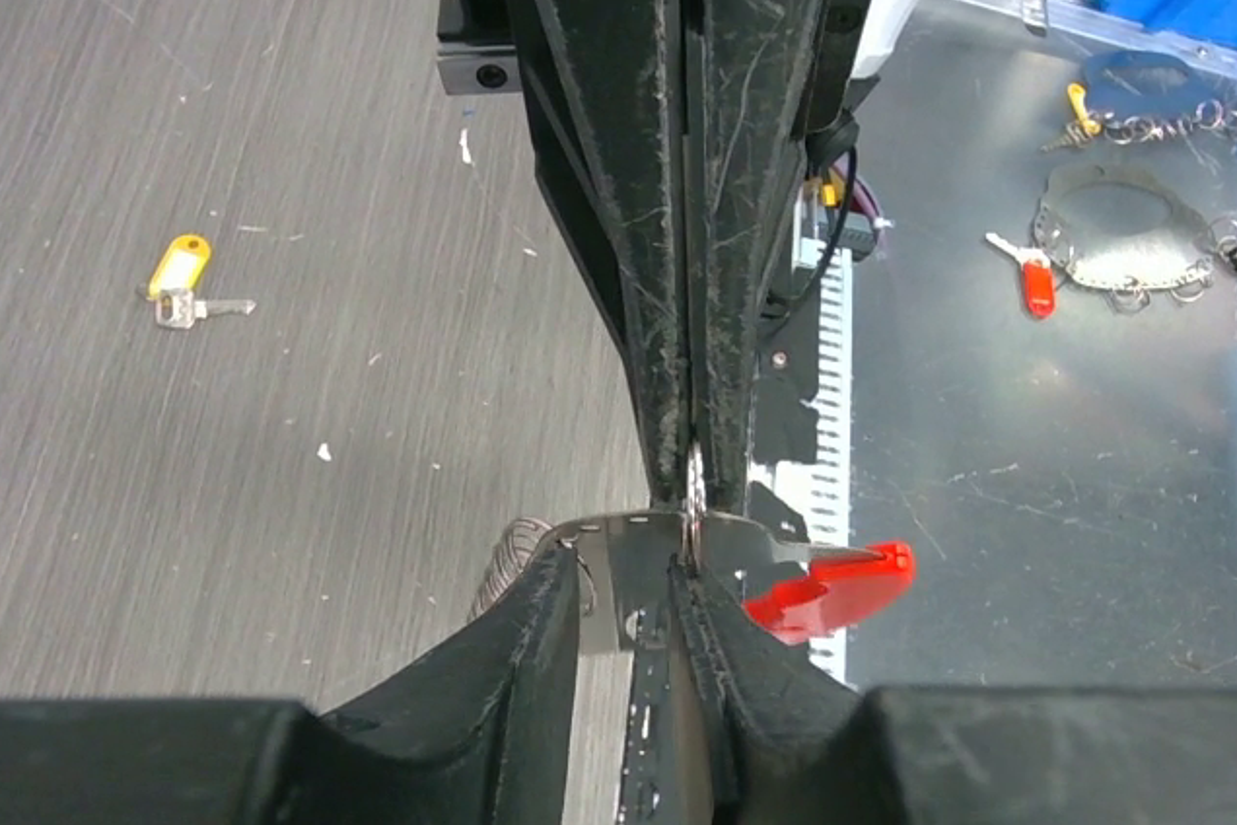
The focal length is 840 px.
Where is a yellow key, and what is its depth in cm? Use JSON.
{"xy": [181, 261], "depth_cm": 49.5}
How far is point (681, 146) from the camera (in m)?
0.114
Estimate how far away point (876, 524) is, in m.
0.536
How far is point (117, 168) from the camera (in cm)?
50.9
